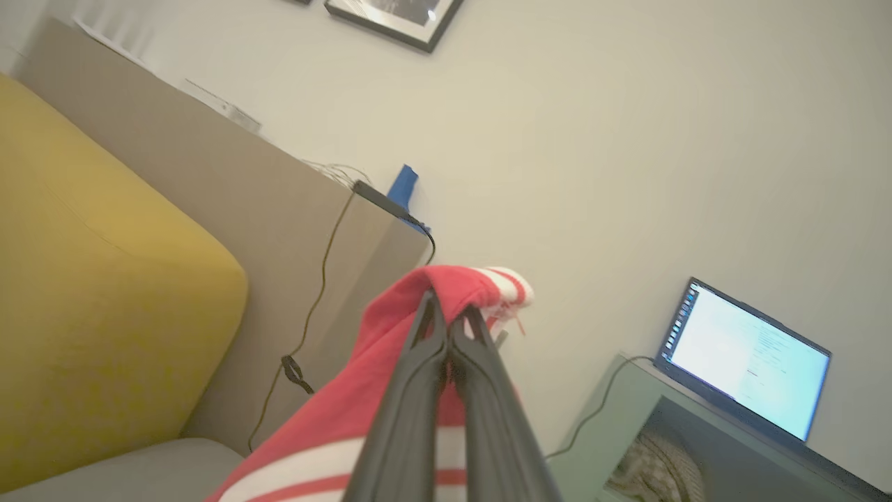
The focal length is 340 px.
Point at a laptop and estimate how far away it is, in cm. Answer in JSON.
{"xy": [746, 355], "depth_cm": 72.1}
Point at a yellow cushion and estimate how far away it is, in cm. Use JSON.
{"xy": [91, 293], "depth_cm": 43.6}
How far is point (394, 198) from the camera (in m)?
0.912
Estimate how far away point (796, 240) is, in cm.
75.0
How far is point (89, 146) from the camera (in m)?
0.706
